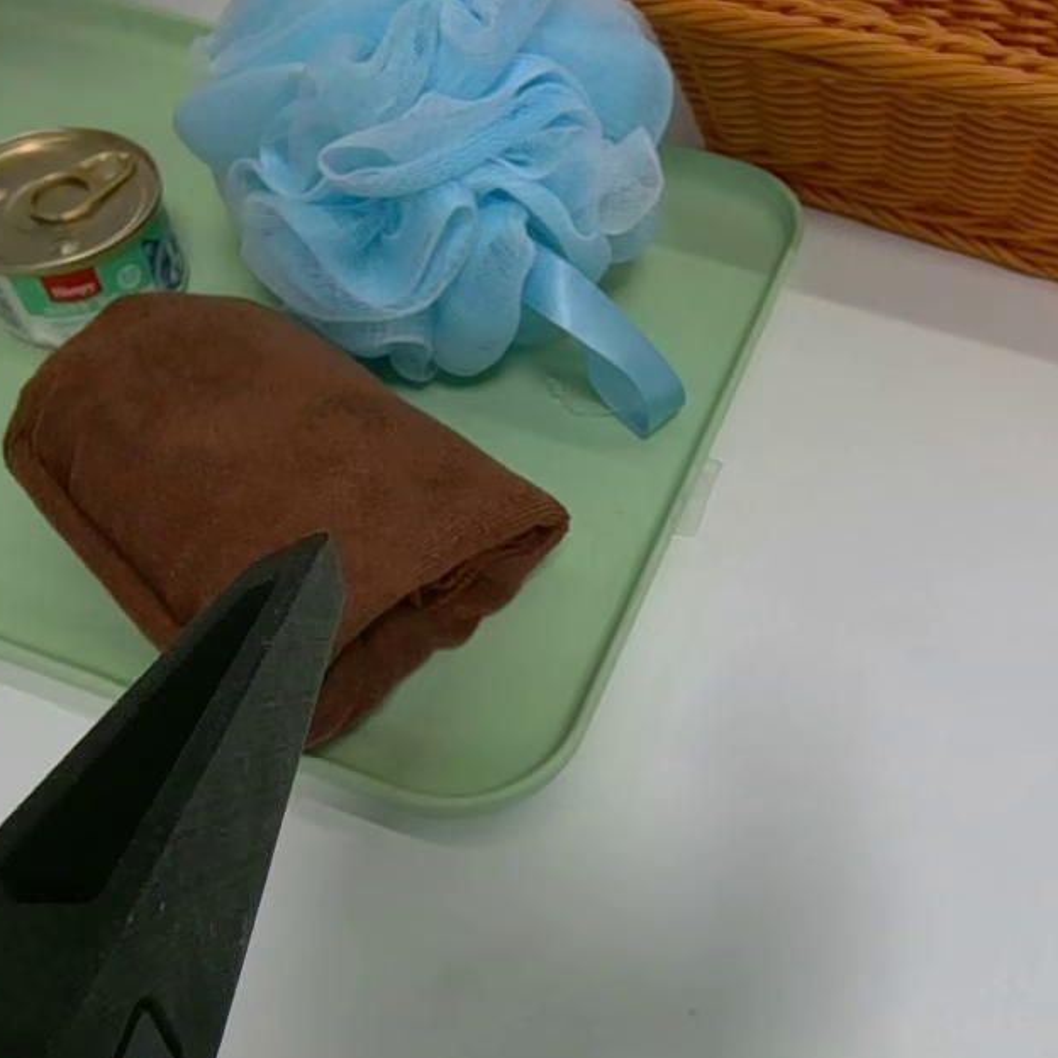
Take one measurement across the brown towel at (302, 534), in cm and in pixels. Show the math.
Actual size ≈ 12.2 cm
Edges: (50, 359), (458, 642)
Apparent size = √((458 - 50)² + (642 - 359)²) = 497 px
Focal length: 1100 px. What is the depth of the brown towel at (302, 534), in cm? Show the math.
Depth = focal length · actual size / apparent size = 1100 · 12.2 / 497 = 27.0 cm
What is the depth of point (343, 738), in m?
0.280
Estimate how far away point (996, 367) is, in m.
0.366
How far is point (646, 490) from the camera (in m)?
0.327
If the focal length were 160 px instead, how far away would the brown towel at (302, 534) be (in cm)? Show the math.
Depth = focal length · actual size / apparent size = 160 · 12.2 / 497 = 3.9 cm
